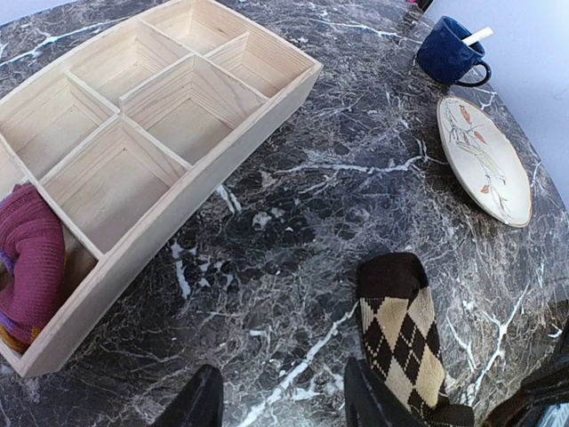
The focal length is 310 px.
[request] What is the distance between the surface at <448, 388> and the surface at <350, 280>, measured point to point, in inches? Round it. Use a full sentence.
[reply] The actual distance between the surface at <448, 388> and the surface at <350, 280> is close to 6in.
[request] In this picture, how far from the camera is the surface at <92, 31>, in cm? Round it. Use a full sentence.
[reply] From where the picture was taken, the surface at <92, 31> is about 26cm away.
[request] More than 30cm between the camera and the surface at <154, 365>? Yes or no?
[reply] no
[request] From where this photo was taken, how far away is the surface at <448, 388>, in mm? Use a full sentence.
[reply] From where the picture was taken, the surface at <448, 388> is about 215mm away.
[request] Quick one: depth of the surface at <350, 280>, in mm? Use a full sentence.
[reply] The surface at <350, 280> has a depth from the camera of 230mm.
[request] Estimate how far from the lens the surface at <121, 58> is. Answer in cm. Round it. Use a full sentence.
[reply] The surface at <121, 58> has a depth from the camera of 23cm.
